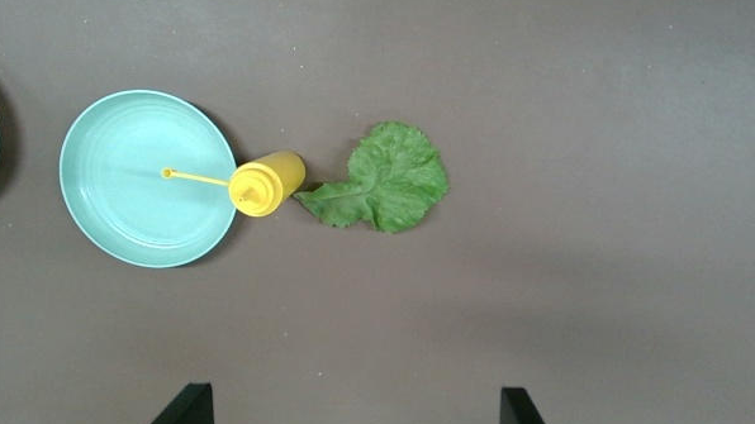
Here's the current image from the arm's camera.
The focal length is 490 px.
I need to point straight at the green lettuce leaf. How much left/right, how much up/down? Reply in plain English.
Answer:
Go 0.019 metres to the right and 0.066 metres up.
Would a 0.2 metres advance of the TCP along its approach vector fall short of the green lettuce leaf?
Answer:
Yes
